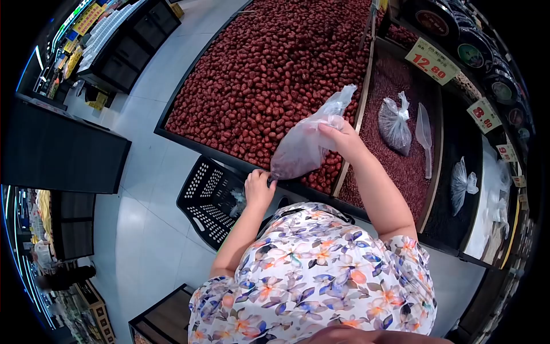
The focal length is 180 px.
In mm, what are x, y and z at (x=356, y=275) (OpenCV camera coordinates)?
(117, 135, 200)

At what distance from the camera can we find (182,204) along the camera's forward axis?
1041mm

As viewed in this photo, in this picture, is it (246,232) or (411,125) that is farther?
(411,125)

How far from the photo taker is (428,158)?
1.545 ft

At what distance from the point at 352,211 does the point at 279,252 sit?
15.56 inches

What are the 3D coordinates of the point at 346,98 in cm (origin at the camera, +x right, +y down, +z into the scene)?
(13.9, -15.0, 28.5)

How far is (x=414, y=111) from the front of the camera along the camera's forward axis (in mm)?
510

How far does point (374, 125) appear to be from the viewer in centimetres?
52.8

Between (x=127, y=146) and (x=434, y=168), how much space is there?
3.022 meters

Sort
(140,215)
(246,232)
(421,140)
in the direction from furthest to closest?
(140,215) → (421,140) → (246,232)

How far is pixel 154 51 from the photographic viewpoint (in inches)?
84.51

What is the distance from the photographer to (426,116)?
0.474m

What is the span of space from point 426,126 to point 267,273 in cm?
76.3

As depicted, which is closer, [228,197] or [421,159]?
[421,159]

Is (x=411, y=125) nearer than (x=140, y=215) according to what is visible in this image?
Yes

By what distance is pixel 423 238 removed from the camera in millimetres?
481

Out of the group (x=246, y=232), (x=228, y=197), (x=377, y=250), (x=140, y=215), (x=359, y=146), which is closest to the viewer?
(x=377, y=250)

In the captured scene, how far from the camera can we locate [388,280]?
0.178m

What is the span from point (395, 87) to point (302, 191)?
59.8 centimetres

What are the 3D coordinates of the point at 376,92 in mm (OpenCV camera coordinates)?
(395, -328, 524)

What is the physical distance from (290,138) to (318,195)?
241 millimetres

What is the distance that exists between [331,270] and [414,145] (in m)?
0.612

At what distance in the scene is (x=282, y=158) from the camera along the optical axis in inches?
18.26
